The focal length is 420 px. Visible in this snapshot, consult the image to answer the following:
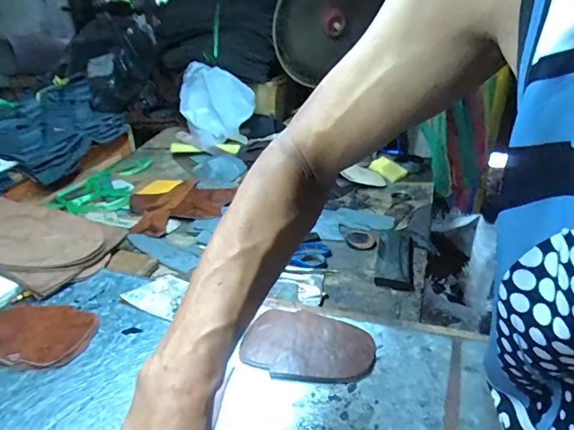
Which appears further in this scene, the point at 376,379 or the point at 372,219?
the point at 372,219

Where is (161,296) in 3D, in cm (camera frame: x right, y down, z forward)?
(-18.0, 11.7, 60.2)

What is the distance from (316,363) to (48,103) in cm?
93.7

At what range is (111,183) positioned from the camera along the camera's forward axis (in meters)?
1.009

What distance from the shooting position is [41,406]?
45.5 cm

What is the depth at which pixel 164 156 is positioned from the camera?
1.207 metres

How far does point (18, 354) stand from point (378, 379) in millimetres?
430

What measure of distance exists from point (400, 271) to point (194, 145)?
2.410ft

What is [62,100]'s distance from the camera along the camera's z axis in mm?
1070

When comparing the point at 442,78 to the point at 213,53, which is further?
the point at 213,53

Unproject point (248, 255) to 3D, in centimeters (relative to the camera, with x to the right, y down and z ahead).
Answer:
(-3.0, 3.2, 32.9)

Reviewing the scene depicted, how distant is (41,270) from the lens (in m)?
0.640

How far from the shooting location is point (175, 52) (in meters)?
1.374

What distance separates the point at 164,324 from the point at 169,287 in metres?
0.076

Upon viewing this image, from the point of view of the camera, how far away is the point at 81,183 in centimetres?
102.0

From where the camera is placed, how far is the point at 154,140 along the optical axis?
1.308 m

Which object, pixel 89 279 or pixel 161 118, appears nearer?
pixel 89 279

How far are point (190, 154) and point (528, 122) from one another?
1.053 meters

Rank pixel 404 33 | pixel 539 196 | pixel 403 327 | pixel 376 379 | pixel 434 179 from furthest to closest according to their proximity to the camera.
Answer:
pixel 434 179, pixel 403 327, pixel 376 379, pixel 404 33, pixel 539 196

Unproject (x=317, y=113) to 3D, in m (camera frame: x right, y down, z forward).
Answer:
(0.025, -0.082, 0.340)

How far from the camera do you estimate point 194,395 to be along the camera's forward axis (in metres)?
0.278

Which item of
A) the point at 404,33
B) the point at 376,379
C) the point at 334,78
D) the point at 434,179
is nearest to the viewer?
the point at 404,33
